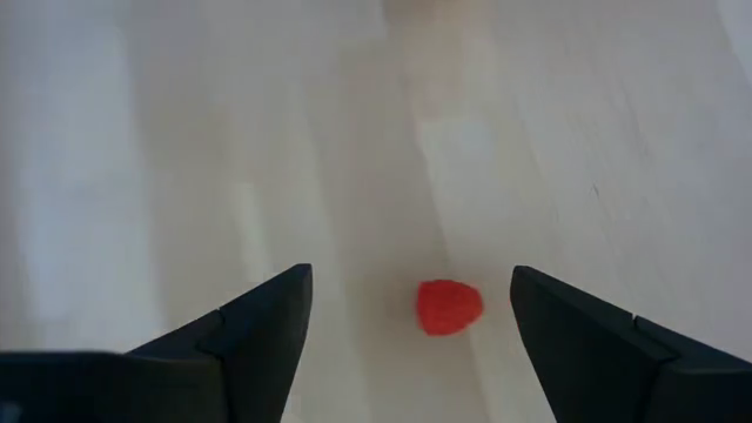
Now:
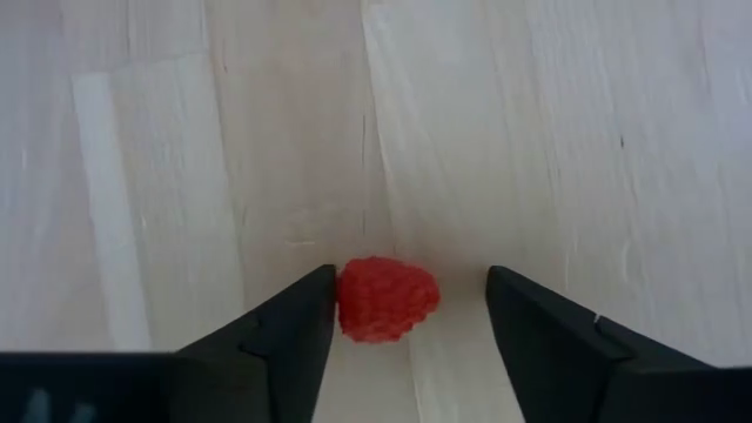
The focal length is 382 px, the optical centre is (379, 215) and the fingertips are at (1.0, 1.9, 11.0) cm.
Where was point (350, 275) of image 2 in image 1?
[426, 289]
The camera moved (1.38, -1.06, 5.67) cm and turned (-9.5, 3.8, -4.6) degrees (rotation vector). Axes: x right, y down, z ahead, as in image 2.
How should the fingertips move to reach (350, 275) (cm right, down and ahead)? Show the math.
Same point in image 1: (426, 289)
Lens distortion: small
With the camera's turn undone = (426, 289) rotated by (9.5, -3.8, 4.6) degrees = (396, 227)
Parallax in y = 227 - 275 = -48 px
Pixels from centre = 227 - 215 = 12 px
Depth = (focal length × move down - pixels from centre × move ahead) / parallax = (382 × (-1.06) - 12 × 5.67) / (-48) = (-404.92 - 68.04) / (-48) = -472.96 / (-48) = 9.9 cm
Right of the camera = (x - centre x) × depth / focal length = (350 - 379) × 9.9 / 382 = -0.8 cm
Down from the camera = (y - centre y) × depth / focal length = (275 - 215) × 9.9 / 382 = 1.6 cm
Offset = (right, down, depth) - fingertips = (-0.8, 1.6, 9.9) - (1.0, 1.9, 11.0) = (-1.8, -0.3, -1.1) cm
Is that point where the fingertips would close? yes
